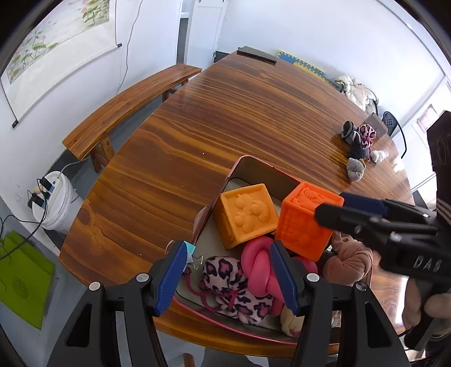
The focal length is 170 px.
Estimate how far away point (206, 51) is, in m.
1.23
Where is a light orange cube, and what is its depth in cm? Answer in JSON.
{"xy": [245, 214], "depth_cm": 16.1}
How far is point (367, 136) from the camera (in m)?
0.30
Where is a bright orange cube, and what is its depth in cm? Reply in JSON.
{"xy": [299, 232], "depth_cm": 14.8}
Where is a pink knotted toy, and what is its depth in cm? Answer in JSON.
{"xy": [256, 264], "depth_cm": 15.2}
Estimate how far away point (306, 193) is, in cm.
15.1
